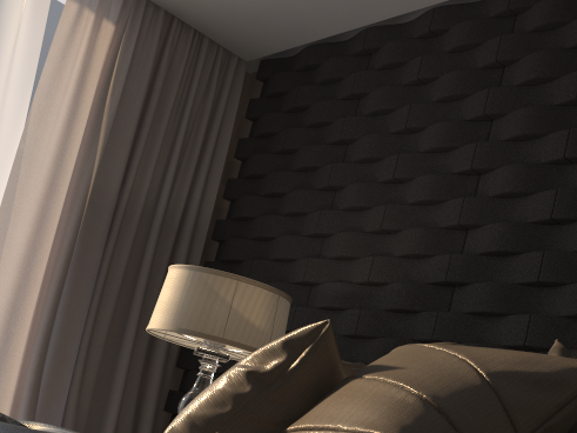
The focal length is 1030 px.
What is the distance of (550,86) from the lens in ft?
11.0

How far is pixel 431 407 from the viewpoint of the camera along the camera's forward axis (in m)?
1.84

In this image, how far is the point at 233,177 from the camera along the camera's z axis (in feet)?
16.2

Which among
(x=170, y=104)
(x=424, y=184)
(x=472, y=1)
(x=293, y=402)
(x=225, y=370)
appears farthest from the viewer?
(x=170, y=104)

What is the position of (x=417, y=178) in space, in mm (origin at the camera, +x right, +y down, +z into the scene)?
(465, -136, 3700)

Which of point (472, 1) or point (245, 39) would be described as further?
point (245, 39)

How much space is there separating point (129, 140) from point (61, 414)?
1.19m

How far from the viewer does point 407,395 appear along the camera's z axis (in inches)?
73.8

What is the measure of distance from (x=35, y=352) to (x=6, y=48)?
120 centimetres

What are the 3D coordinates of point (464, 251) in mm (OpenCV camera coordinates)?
(588, 116, 3421)

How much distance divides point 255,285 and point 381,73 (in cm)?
123

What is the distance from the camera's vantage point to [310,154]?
430 centimetres

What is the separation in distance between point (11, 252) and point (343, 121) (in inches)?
56.2

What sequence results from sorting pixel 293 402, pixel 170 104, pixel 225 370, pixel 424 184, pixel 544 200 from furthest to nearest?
pixel 170 104
pixel 225 370
pixel 424 184
pixel 544 200
pixel 293 402

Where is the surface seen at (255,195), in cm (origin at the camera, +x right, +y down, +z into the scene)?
(-14, -9, 456)

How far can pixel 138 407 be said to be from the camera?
4556 millimetres

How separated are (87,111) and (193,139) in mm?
605

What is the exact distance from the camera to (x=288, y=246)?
4197 mm

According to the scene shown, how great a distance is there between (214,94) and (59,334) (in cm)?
135

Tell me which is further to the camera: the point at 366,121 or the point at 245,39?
the point at 245,39

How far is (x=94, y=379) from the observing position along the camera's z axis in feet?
14.3

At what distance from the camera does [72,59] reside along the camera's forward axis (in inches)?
171
